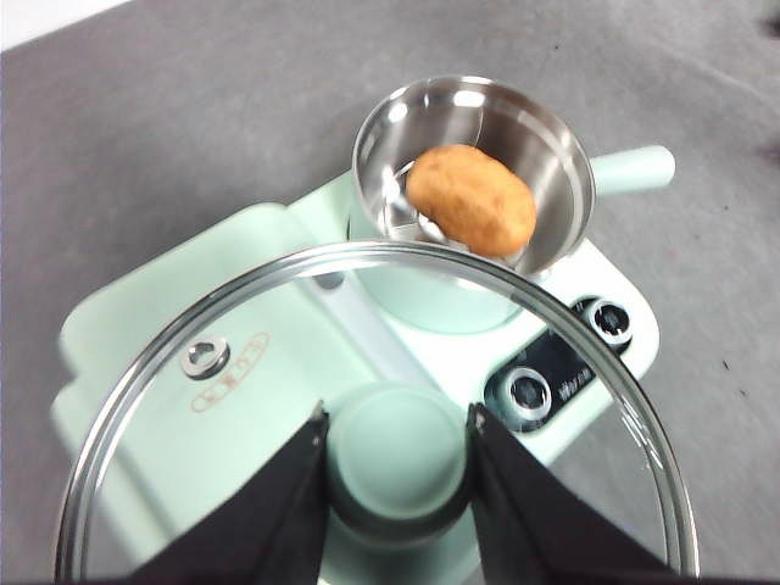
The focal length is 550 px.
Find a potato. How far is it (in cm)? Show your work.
Pixel: (472, 199)
Edges: (419, 157), (529, 242)
Size in the image = sqrt((529 - 419)^2 + (242 - 157)^2) = 139 px
Physical size: about 9.3 cm
Distance from the camera = focal length * physical size / size in the image = 550 * 9.3 / 139 = 36.8 cm
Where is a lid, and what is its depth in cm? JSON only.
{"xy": [365, 414], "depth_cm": 10.8}
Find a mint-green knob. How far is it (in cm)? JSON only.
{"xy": [396, 447], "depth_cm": 10.5}
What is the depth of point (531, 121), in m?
0.385
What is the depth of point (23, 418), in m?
0.390
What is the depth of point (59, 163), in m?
0.474
